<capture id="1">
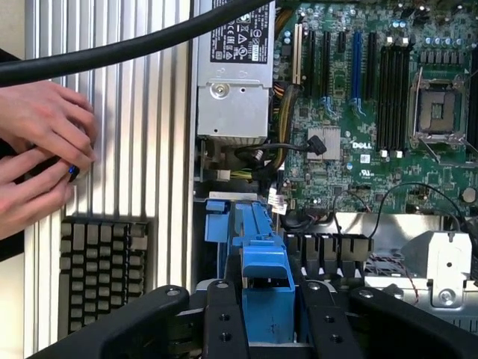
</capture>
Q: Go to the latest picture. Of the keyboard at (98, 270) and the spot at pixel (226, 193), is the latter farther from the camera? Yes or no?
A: No.
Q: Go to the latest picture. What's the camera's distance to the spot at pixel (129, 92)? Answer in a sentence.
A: It's 16.9in away.
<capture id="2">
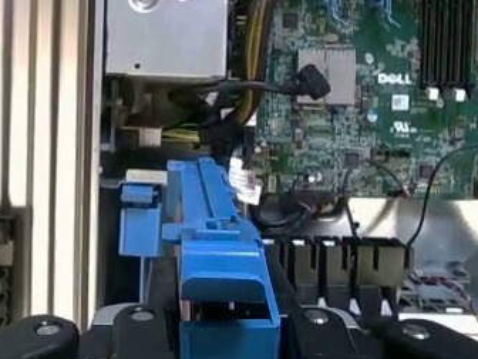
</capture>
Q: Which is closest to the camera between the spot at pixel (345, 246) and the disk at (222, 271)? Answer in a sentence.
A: I'd say the disk at (222, 271).
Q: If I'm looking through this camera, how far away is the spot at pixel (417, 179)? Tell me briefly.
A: Maybe 18.2in.
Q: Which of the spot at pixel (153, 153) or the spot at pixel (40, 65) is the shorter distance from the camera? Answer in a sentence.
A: I'd say the spot at pixel (153, 153).
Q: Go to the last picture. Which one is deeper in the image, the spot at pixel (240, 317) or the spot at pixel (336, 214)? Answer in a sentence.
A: The spot at pixel (336, 214) is more distant.
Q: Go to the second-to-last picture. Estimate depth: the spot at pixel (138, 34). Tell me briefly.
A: Roughly 16.6in.
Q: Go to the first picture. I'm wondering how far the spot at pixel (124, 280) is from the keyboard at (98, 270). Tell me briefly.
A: Straight line: 1.6in.
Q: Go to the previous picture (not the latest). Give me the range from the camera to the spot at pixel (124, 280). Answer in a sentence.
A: The camera is 16.0in from the spot at pixel (124, 280).
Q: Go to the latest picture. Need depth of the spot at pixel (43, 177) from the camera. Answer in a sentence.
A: I'd estimate 17.6in.
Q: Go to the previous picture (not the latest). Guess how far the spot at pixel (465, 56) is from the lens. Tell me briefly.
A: Maybe 15.8in.
